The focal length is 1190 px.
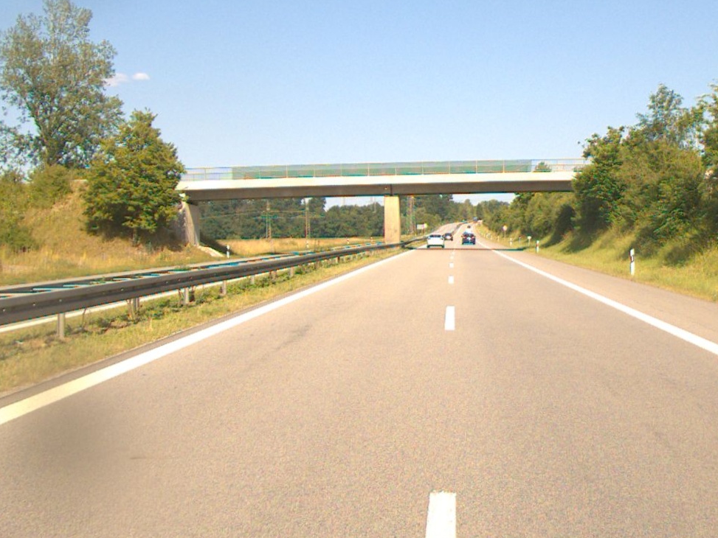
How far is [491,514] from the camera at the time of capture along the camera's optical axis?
21.5 feet

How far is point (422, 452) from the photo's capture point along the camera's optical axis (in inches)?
329

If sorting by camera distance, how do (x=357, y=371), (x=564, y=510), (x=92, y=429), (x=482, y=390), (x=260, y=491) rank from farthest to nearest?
(x=357, y=371), (x=482, y=390), (x=92, y=429), (x=260, y=491), (x=564, y=510)

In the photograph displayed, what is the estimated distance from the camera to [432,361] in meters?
14.1

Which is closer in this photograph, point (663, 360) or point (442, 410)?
point (442, 410)

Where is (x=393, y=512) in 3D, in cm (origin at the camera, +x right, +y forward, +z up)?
(19, 660, -127)

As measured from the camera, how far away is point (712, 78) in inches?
1981

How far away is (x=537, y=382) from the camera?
40.0 feet

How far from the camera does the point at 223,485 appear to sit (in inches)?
295

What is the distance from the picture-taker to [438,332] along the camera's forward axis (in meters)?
18.2

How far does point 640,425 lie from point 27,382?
6355 mm

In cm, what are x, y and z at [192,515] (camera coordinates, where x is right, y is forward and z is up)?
(-88, 663, -126)

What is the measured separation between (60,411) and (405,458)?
365cm

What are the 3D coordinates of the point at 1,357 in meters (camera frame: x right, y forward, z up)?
(-4.11, 14.45, -0.96)

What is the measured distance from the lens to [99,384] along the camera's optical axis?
484 inches

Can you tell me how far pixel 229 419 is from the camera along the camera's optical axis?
9970 mm

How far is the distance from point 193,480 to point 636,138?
2596 inches

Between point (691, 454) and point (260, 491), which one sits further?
point (691, 454)

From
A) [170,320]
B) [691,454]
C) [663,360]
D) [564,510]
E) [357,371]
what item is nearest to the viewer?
[564,510]

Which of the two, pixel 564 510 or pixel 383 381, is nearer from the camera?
pixel 564 510

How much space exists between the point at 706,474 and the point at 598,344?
339 inches

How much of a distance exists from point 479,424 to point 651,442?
1474mm

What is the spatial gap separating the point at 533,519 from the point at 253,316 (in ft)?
51.7
